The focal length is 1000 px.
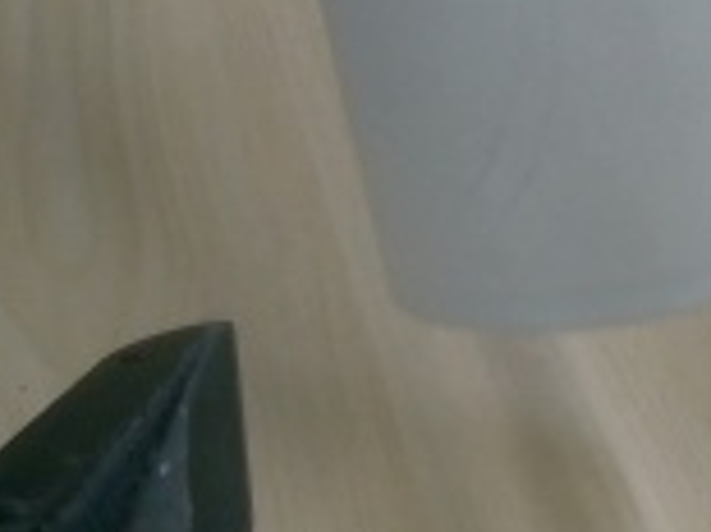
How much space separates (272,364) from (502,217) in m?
0.073

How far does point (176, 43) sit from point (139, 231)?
2.24 inches

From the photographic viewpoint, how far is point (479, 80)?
10.5cm

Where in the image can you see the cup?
[552,34]

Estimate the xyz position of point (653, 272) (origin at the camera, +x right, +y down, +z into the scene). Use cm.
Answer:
(3.4, 0.1, 10.9)

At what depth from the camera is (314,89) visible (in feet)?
0.733

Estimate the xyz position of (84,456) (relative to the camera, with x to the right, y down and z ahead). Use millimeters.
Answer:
(-19, 14, 75)

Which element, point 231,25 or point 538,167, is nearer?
point 538,167

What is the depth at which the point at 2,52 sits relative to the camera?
0.226 meters

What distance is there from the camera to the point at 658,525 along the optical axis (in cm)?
15.4

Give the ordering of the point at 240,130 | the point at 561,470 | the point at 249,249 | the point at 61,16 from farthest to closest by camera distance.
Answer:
the point at 61,16, the point at 240,130, the point at 249,249, the point at 561,470

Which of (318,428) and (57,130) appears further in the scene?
(57,130)

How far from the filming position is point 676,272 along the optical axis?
109mm

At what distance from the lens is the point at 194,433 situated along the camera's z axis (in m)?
0.088

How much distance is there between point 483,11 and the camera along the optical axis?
103mm

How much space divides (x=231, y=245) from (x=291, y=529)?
59 mm

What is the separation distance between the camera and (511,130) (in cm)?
10.6

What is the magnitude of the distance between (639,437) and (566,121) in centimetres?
8.0
